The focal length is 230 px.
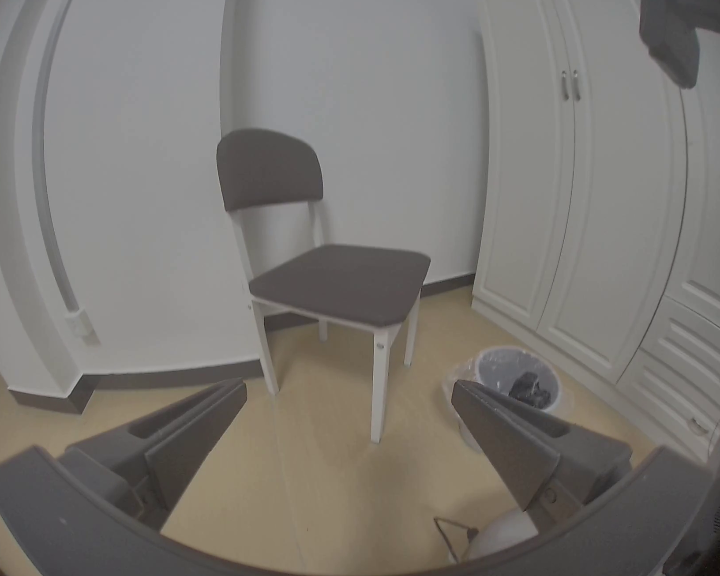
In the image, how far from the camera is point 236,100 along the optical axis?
1.945 ft

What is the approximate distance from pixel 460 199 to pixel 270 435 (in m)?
1.334

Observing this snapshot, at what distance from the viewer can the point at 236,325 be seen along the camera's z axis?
0.671 metres

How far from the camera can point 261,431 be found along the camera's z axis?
588 millimetres

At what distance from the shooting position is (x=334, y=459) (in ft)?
1.741

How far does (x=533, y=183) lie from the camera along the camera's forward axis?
0.713 metres

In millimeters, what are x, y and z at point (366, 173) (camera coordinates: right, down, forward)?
(31, -483, 896)

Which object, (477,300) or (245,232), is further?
(477,300)

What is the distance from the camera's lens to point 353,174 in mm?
879

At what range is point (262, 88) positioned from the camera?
608 mm

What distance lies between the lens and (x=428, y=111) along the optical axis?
2.831 feet

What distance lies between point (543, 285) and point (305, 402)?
994mm

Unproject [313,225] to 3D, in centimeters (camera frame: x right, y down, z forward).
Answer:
(-16.2, -22.0, 77.1)

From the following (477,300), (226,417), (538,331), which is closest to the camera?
(226,417)

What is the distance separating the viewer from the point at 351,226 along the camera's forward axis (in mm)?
974

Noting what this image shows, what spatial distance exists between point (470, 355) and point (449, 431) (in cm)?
36.8

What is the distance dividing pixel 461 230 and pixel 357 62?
988mm

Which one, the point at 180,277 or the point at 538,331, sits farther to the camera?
the point at 538,331

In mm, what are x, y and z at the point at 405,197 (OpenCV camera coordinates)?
(217, -420, 1007)

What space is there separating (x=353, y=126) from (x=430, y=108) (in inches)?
16.29

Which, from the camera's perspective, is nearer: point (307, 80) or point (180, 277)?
point (180, 277)

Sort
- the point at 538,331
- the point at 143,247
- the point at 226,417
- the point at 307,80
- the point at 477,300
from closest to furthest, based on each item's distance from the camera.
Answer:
1. the point at 226,417
2. the point at 143,247
3. the point at 307,80
4. the point at 538,331
5. the point at 477,300

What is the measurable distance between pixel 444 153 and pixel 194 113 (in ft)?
3.437
